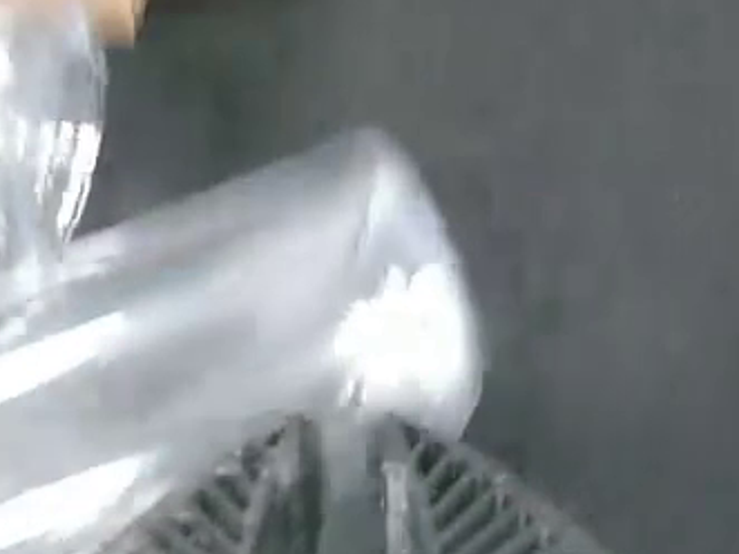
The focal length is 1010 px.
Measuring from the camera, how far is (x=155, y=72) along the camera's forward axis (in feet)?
0.57

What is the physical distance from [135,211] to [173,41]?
0.104 ft

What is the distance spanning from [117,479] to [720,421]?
0.332 feet

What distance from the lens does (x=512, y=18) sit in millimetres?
187

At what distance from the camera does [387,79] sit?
180 mm

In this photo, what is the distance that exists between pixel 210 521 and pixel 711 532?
96 mm

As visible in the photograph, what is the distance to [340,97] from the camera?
17.8 cm

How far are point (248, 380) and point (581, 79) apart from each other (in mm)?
89

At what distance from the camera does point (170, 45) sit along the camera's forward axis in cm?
17.6

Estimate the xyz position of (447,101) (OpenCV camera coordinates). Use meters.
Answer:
(0.014, -0.031, 0.181)

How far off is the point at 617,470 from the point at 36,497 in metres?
0.09

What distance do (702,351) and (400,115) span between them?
6.7 cm

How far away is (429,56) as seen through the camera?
0.18m

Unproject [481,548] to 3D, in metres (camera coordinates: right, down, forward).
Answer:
(0.012, 0.028, 0.104)

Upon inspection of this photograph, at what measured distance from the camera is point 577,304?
0.17 meters

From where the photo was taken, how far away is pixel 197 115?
0.567 feet

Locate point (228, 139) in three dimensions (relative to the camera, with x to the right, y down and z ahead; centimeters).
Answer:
(-2.4, -2.3, 17.3)

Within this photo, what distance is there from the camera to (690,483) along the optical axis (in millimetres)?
169
